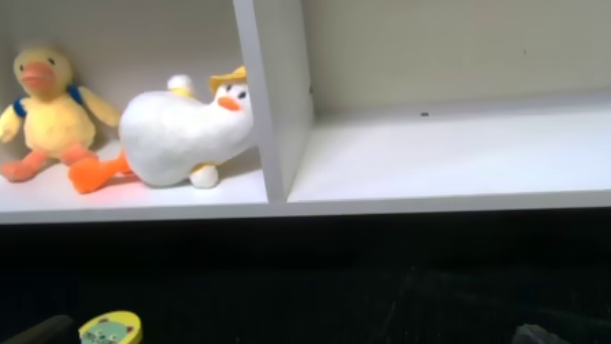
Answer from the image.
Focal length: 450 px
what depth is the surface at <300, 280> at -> 15.0 inches
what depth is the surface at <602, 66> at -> 17.3 inches
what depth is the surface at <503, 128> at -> 15.6 inches
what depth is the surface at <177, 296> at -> 15.0 inches
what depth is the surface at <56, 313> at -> 15.1 inches
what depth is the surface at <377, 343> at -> 12.1 inches
